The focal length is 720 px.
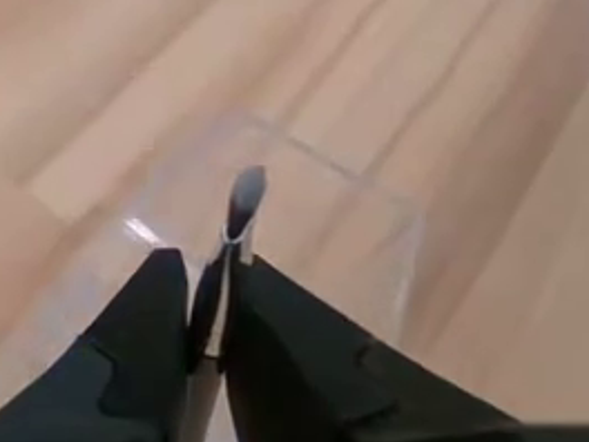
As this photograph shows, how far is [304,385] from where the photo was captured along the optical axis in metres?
0.071

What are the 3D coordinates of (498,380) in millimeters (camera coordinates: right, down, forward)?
(64, 51, 257)

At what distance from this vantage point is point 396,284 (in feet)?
0.858

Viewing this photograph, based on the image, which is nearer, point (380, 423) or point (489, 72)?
point (380, 423)

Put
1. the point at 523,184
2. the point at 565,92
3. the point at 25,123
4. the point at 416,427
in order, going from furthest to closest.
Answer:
the point at 565,92
the point at 523,184
the point at 25,123
the point at 416,427

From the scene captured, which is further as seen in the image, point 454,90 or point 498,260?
point 454,90

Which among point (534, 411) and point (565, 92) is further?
point (565, 92)

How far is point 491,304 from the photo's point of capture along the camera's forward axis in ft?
0.883

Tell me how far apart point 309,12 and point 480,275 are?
0.415 ft

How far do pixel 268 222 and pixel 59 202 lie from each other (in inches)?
2.88

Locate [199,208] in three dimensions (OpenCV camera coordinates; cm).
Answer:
(-3.3, -0.4, 25.2)

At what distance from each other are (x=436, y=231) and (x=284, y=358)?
0.206 m

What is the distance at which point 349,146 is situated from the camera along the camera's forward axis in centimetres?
28.2

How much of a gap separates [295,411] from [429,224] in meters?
0.209

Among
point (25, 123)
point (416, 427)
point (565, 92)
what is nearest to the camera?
point (416, 427)

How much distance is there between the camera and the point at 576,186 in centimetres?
30.4

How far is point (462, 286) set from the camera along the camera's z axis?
0.269 meters

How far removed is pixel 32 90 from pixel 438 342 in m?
0.166

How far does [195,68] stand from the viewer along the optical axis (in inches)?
10.95

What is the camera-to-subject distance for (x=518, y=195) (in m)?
0.294

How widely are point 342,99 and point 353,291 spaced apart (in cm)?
8.0

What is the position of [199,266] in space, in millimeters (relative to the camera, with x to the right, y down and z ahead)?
(-32, 15, 242)

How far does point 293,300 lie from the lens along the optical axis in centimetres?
8.9
